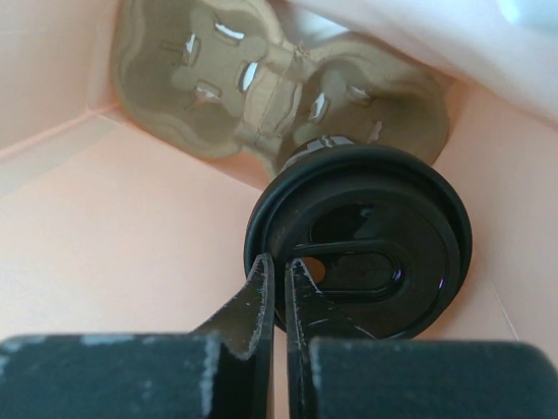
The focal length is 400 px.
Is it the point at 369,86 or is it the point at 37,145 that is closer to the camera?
the point at 37,145

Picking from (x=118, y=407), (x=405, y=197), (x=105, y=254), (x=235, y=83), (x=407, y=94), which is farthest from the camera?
(x=235, y=83)

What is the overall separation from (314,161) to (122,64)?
0.541 feet

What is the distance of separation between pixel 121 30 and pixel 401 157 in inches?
7.43

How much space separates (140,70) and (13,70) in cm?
8.3

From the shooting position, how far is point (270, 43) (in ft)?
0.748

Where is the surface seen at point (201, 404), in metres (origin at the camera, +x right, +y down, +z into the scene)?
(-0.006, 0.015, 0.031)

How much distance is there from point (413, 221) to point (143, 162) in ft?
0.532

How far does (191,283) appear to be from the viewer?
0.184 meters

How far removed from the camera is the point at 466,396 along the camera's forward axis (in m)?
0.030

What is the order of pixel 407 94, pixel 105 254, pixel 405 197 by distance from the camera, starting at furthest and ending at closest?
pixel 407 94, pixel 105 254, pixel 405 197

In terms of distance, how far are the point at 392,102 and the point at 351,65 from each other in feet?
0.116

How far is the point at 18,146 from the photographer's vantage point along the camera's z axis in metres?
0.199

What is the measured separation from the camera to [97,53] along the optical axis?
0.232 m

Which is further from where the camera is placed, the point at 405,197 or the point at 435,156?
the point at 435,156

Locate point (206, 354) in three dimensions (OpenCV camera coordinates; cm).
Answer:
(-0.6, 1.2, 3.3)

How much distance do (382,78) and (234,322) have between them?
0.190 m

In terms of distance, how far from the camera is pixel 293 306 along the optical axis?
9.3 centimetres

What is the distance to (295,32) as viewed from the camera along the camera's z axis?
266mm

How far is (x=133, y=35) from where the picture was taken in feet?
0.784

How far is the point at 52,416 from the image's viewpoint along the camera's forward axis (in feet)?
0.098

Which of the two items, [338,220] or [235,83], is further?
[235,83]

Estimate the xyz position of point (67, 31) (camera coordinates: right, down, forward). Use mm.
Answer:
(-107, -90, 201)
